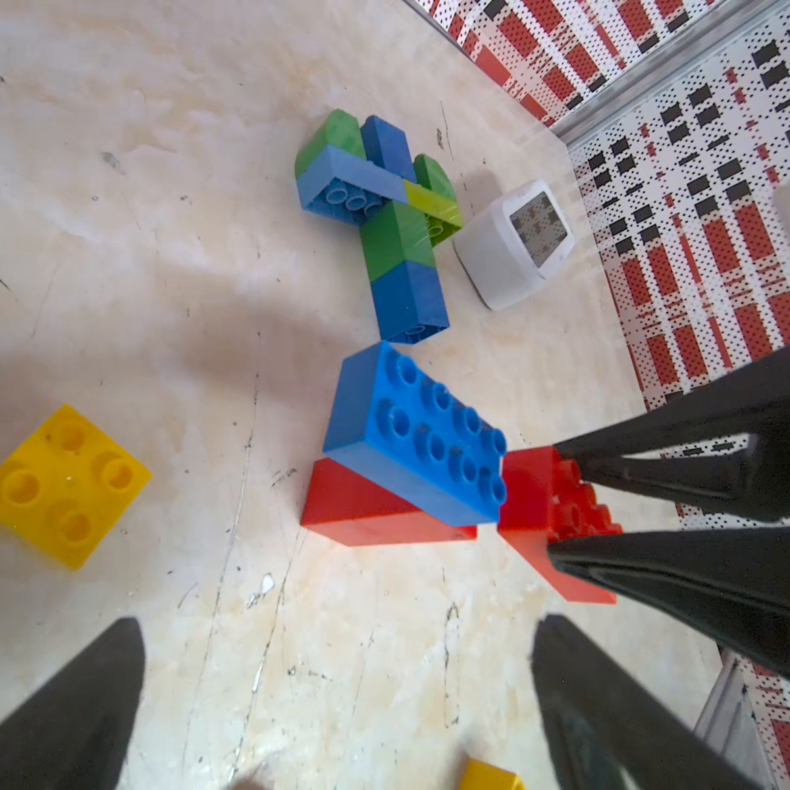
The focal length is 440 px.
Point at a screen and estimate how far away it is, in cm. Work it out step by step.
Position in the image: (541, 230)
Edge pixels: (526, 203), (552, 251)
Apparent size = √((552 − 526)² + (251 − 203)²) = 55 px
True size ≈ 4.5 cm
Distance = focal length × true size / apparent size = 440 × 4.5 / 55 = 36.0 cm
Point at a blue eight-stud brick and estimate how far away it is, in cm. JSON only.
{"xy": [417, 438], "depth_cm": 13.2}
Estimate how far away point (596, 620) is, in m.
0.368
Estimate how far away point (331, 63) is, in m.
0.331
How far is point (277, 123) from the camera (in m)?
0.275
